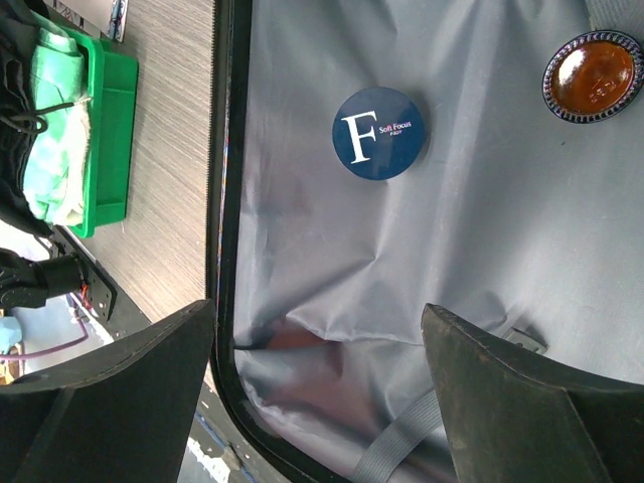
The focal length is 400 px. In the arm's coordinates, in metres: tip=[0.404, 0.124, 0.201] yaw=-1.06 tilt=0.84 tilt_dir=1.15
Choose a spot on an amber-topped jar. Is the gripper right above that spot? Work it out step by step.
Amber-topped jar: at (594, 75)
Going straight down, the gripper lands at: (443, 224)
Error right in the picture ≈ 0.076 m
Error up in the picture ≈ 0.090 m
Picture right, in the arm's axes = (cos(yaw), sin(yaw)) = (cos(-1.06), sin(-1.06)) = (0.489, -0.872)
Picture up, in the arm's axes = (-sin(yaw), cos(yaw)) = (0.872, 0.489)
Move = error right * picture right + error up * picture up = 0.076 * (0.489, -0.872) + 0.090 * (0.872, 0.489) = (0.116, -0.022) m
Target = tip + move = (0.404, 0.124) + (0.116, -0.022) = (0.520, 0.102) m
Distance to move = sqrt(0.116^2 + (-0.022)^2) = 0.118 m
Lined up (within 0.02 m)? 0.118 >= 0.02, so no
